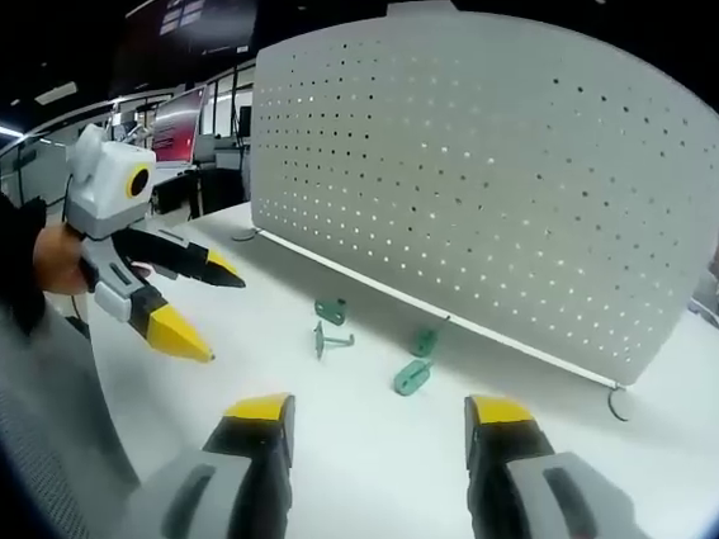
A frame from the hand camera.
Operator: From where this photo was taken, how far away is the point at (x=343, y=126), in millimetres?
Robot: 316 millimetres from the camera.
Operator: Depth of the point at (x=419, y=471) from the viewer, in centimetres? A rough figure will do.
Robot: Roughly 16 centimetres from the viewpoint.
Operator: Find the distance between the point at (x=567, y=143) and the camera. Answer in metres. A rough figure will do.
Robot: Roughly 0.18 metres.
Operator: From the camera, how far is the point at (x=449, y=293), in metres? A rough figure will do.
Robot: 0.32 metres, roughly.
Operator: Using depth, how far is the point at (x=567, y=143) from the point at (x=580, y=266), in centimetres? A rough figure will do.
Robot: ~13 centimetres
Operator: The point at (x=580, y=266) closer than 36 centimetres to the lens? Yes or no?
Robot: yes
